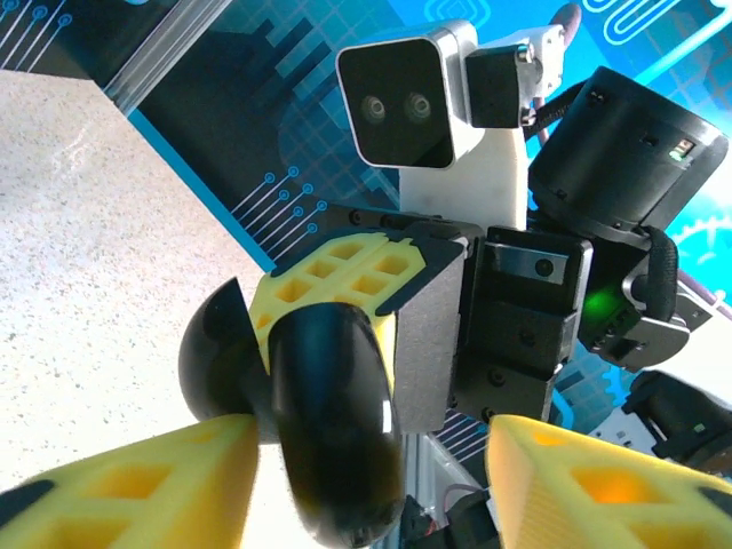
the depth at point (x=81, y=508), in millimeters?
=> ~58 mm
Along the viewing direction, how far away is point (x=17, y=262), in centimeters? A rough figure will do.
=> ~39 cm
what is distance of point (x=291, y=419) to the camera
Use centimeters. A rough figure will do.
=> ~7 cm
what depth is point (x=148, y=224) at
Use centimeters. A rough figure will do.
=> ~56 cm
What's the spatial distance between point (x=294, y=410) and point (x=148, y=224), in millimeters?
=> ~568 mm
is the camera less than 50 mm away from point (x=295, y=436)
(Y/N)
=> N
